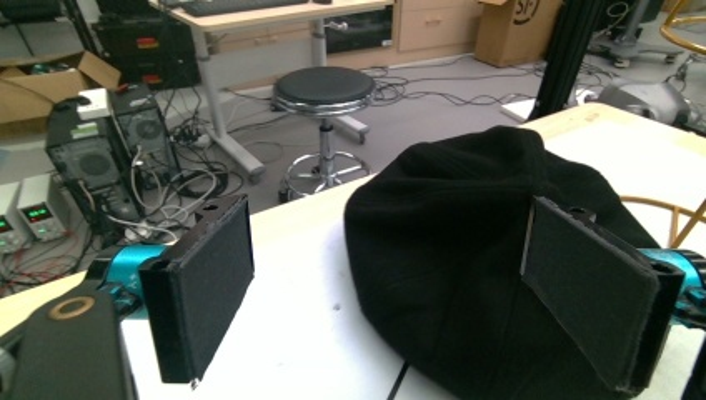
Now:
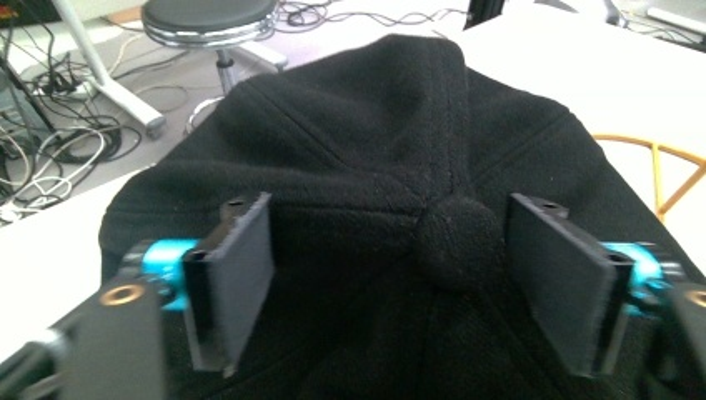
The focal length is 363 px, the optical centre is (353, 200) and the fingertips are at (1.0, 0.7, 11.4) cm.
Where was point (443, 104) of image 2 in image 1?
[535, 155]
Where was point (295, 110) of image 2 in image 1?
[453, 159]
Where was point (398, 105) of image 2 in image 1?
[510, 157]
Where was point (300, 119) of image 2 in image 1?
[456, 162]
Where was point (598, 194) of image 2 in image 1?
[615, 215]
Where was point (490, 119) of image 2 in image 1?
[556, 170]
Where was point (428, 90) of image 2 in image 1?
[527, 150]
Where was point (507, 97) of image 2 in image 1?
[564, 163]
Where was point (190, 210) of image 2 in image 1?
[400, 199]
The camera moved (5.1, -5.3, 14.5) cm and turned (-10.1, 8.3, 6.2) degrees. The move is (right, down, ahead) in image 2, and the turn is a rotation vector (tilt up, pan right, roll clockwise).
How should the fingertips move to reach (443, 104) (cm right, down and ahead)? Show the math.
Same point in image 1: (535, 155)
Lens distortion: small, but the shift is too small to rely on once the turn is undone
Depth by eye ~ 13.3 cm
Right of the camera = (x - centre x) * depth / focal length = (443 - 353) * 13.3 / 363 = 3.3 cm
Down from the camera = (y - centre y) * depth / focal length = (104 - 200) * 13.3 / 363 = -3.5 cm
From the fingertips = (right, down, depth) - fingertips = (3.3, -3.5, 13.3) - (1.0, 0.7, 11.4) = (2.3, -4.2, 1.9) cm
Is that point where the fingertips would close? no
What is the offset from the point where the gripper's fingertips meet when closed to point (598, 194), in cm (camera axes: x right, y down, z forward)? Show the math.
Same point in image 1: (615, 215)
Lens distortion: small
Corrected for the turn = (615, 215) rotated by (10.1, -8.3, -6.2) degrees = (542, 128)
Parallax in y = 128 - 194 = -66 px
Pixels from centre = 128 - 200 = -72 px
Depth = (focal length * move down - pixels from centre * move ahead) / parallax = (363 * (-5.3) - (-72) * 14.5) / (-66) = (-1923.9 - (-1044)) / (-66) = -879.9 / (-66) = 13.3 cm
Right of the camera = (x - centre x) * depth / focal length = (598 - 353) * 13.3 / 363 = 9.0 cm
Down from the camera = (y - centre y) * depth / focal length = (194 - 200) * 13.3 / 363 = -0.2 cm
From the fingertips = (right, down, depth) - fingertips = (9.0, -0.2, 13.3) - (1.0, 0.7, 11.4) = (8.0, -0.9, 1.9) cm
Is that point where the fingertips would close? no
